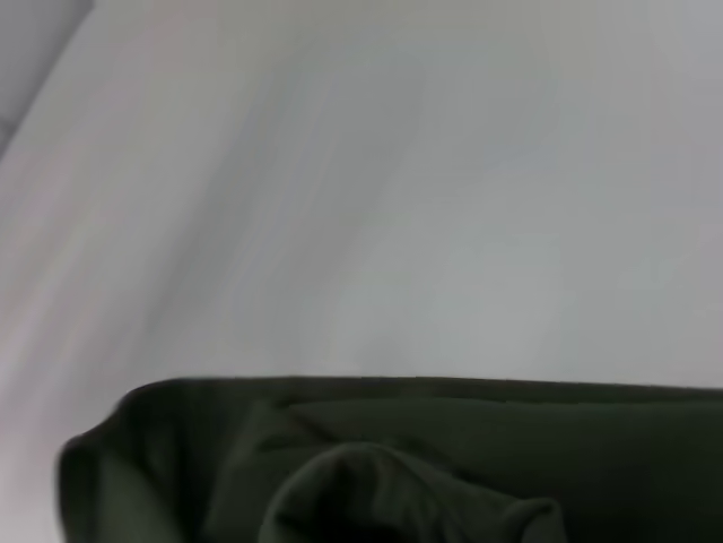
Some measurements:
Query: Distance of point x=665, y=121 from the lens?
(A) 28.5 cm (B) 18.9 cm (C) 8.3 cm (D) 12.5 cm
Result: A
Query: How far is point x=77, y=395 located from point x=37, y=265?
(A) 18.0 cm (B) 26.4 cm
Result: A
Query: whats closer to the camera point x=236, y=89 or point x=127, y=106
(A) point x=236, y=89 (B) point x=127, y=106
Result: A
Query: From where this photo was taken, how far away is point x=37, y=398?
(A) 96.8 cm (B) 25.9 cm (C) 50.1 cm (D) 187.3 cm
Result: C
Query: Depth of point x=37, y=265 from the viewer?
(A) 93.4 cm (B) 59.6 cm
Result: B
